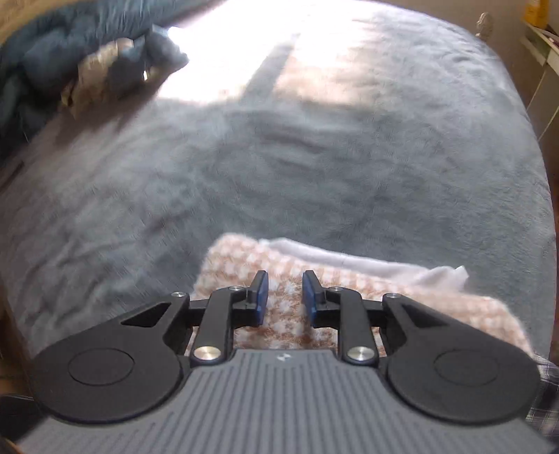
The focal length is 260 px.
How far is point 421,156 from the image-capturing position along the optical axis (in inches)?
14.08

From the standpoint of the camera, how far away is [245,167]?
1.245ft

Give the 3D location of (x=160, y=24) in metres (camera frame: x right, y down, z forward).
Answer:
(-0.565, -0.891, 0.856)

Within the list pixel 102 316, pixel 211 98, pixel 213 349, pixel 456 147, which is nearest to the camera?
pixel 213 349

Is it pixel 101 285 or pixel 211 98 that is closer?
pixel 101 285

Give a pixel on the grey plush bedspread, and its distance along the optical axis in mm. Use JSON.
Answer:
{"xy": [314, 157], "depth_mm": 374}

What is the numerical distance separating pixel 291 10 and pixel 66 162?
931mm

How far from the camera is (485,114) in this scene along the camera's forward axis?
0.412m

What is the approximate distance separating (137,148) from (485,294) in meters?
0.614

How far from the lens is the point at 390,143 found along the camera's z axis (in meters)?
0.375

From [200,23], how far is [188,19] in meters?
0.180

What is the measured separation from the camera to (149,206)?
359 millimetres

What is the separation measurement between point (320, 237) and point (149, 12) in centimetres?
120.1

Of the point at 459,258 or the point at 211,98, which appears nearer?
the point at 459,258

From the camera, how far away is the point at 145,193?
0.374m

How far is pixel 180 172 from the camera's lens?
0.389 meters

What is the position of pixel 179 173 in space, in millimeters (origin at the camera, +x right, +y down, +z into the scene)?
(-165, -70, 387)

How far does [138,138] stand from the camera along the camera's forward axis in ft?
1.490
